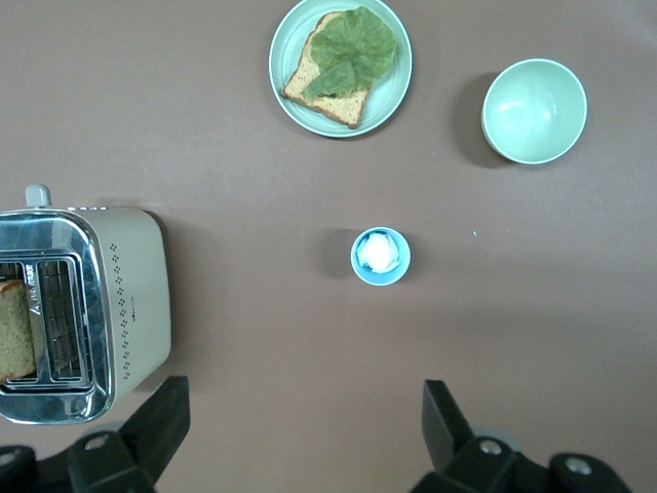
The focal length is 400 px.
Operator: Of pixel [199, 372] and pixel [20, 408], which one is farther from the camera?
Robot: pixel [199, 372]
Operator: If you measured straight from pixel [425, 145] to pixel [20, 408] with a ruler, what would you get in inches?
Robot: 24.5 in
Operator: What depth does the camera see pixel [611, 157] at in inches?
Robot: 22.8 in
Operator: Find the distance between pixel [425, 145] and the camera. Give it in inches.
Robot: 23.1 in
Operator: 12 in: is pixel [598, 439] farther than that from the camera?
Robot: yes
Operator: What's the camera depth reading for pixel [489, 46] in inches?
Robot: 22.3 in
